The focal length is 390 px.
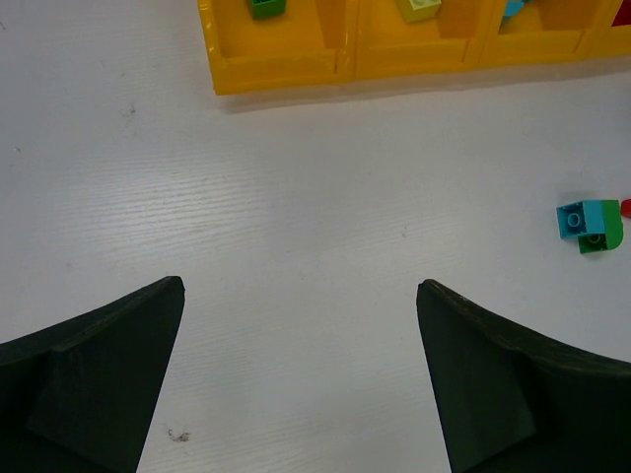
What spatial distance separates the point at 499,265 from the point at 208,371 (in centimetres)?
27.7

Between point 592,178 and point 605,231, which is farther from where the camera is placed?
point 592,178

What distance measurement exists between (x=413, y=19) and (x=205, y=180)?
256 mm

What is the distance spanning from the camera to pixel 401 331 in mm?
337

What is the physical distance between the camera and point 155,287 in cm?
13.1

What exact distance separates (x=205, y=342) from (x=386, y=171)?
0.218 metres

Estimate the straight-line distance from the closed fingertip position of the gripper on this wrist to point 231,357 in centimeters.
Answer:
19.0

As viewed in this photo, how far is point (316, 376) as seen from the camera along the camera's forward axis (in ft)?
1.051

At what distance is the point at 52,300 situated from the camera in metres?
0.299

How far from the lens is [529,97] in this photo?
1.286 feet

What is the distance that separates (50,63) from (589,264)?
0.528 metres

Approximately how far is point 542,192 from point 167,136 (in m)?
0.359

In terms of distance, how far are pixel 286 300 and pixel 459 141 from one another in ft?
0.741

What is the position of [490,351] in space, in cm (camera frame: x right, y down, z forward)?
(4.1, 2.5, 8.7)

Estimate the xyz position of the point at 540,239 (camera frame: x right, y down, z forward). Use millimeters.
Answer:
(222, -2, 370)

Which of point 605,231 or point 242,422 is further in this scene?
point 605,231

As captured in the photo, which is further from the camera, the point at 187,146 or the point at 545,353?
the point at 187,146

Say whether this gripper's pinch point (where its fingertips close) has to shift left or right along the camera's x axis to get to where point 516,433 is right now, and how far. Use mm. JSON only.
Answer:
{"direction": "right", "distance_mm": 46}

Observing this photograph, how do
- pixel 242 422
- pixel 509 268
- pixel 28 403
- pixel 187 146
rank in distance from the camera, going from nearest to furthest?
pixel 28 403, pixel 242 422, pixel 187 146, pixel 509 268

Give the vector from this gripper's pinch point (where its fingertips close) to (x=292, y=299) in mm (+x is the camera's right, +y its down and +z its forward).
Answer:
(-11, 31, 177)

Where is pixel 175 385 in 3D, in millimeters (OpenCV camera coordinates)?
(-107, 114, 303)

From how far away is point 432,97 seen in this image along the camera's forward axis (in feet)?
1.230

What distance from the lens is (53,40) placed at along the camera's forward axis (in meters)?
0.329

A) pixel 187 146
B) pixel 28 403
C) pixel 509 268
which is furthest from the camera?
pixel 509 268

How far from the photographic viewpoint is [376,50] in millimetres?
322

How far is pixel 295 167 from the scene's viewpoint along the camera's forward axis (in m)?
0.344

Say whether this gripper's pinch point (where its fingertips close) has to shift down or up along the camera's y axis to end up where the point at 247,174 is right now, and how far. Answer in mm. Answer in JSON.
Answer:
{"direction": "up", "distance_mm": 76}
